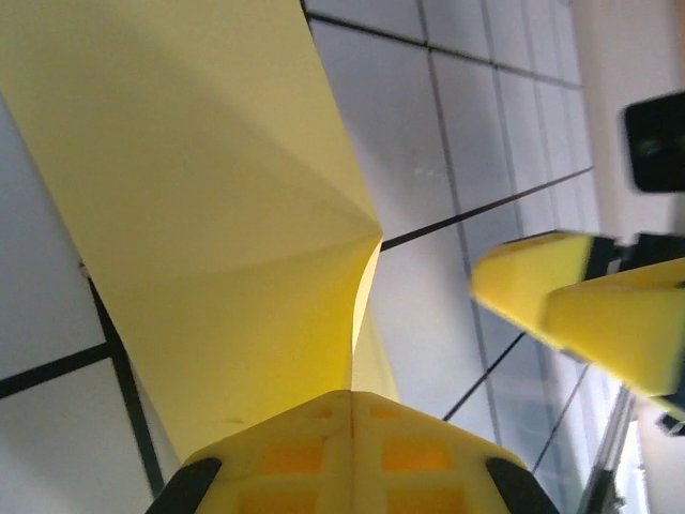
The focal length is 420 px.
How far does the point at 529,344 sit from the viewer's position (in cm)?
32.6

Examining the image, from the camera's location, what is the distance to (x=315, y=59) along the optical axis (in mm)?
170

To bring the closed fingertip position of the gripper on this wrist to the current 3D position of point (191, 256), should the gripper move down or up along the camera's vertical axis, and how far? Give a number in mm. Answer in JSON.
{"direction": "up", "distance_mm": 35}

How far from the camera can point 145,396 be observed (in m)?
0.113

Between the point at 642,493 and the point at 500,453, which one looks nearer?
the point at 500,453

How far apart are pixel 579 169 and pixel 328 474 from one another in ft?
1.739

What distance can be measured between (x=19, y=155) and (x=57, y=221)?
0.053 feet

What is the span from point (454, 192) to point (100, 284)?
0.199 metres

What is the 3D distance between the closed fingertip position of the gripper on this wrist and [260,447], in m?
0.029

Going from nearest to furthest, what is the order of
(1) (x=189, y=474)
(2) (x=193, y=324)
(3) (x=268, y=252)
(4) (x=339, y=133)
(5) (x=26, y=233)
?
(1) (x=189, y=474), (5) (x=26, y=233), (2) (x=193, y=324), (3) (x=268, y=252), (4) (x=339, y=133)

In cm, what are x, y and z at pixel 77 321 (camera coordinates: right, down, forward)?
(-6.4, 1.5, 10.2)

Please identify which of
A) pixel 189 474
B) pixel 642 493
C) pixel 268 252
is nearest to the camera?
pixel 189 474

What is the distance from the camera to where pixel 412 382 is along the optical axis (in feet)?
0.675

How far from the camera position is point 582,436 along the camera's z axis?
1.381 ft

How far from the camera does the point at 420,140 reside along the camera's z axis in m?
0.227

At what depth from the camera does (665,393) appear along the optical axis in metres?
0.119

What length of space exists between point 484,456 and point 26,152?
114 millimetres

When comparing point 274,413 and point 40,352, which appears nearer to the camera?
point 40,352

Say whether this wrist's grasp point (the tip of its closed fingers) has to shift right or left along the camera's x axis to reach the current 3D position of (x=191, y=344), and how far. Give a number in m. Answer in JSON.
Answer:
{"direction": "left", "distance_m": 0.045}

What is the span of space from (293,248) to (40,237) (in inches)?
3.05

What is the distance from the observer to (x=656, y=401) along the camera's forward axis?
12.2 cm

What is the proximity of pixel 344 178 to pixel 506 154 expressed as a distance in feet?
0.638

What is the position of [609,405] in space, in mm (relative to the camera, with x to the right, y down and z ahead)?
(330, 179, 514)

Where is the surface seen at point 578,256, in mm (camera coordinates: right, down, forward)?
(112, -1, 198)

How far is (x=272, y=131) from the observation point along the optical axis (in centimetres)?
15.2

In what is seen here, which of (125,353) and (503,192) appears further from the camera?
(503,192)

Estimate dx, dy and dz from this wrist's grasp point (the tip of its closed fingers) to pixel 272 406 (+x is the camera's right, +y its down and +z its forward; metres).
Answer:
(-0.024, 0.015, 0.047)
